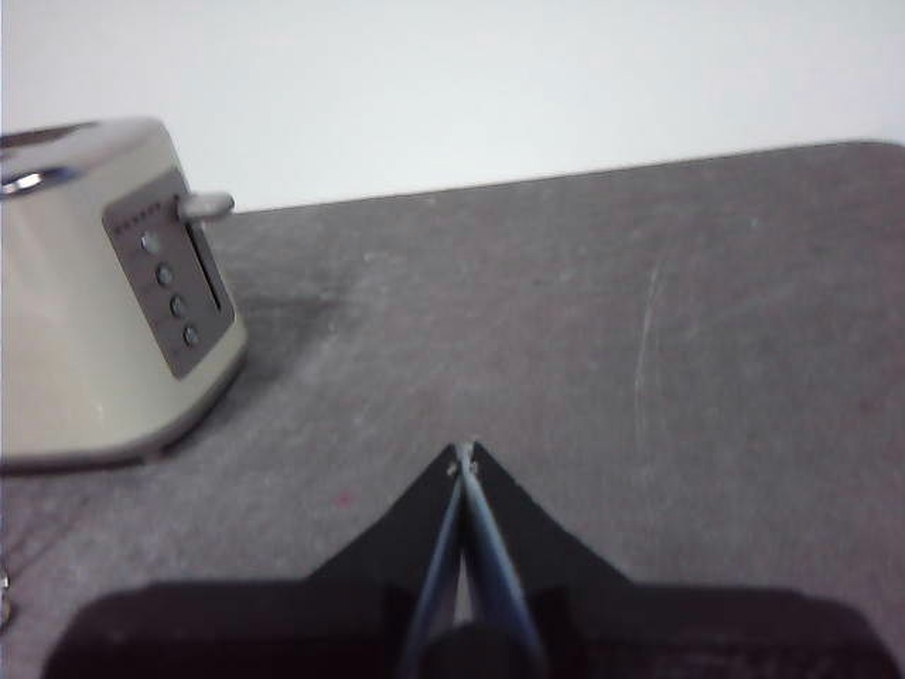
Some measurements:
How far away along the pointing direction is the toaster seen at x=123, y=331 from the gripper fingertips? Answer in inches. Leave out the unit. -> 8.7
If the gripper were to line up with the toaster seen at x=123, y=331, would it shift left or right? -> left
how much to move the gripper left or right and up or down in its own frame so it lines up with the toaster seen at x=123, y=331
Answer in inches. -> 7.2 to the left; 2.0 down
